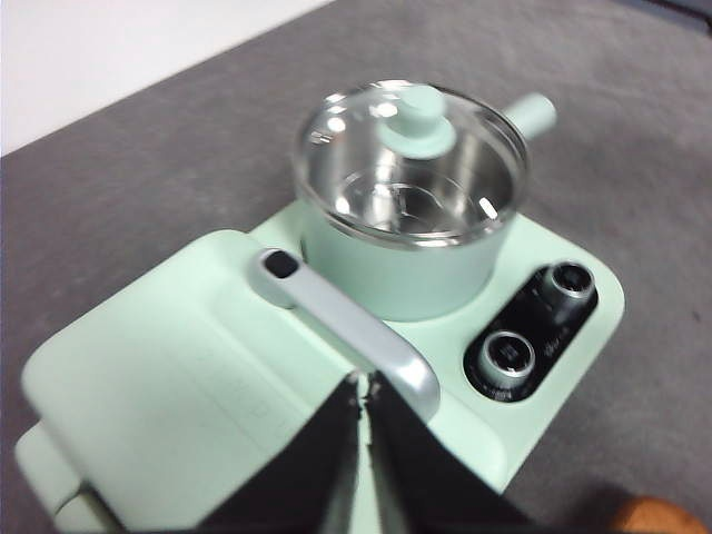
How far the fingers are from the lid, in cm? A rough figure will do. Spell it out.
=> twenty-two centimetres
